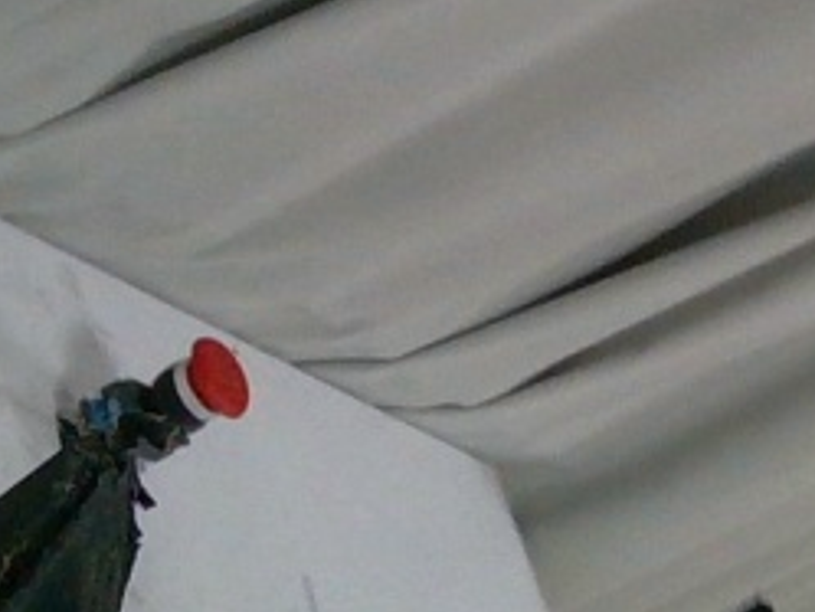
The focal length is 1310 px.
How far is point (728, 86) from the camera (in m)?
0.669
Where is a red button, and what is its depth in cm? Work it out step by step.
Position in the image: (220, 384)
Opposite edges: (197, 340), (235, 416)
Size in the image = sqrt((235 - 197)^2 + (416 - 340)^2) = 85 px
True size ≈ 3.7 cm
Depth = focal length * true size / size in the image = 1310 * 3.7 / 85 = 57.0 cm
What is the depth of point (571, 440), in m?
1.006
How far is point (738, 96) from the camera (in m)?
0.674
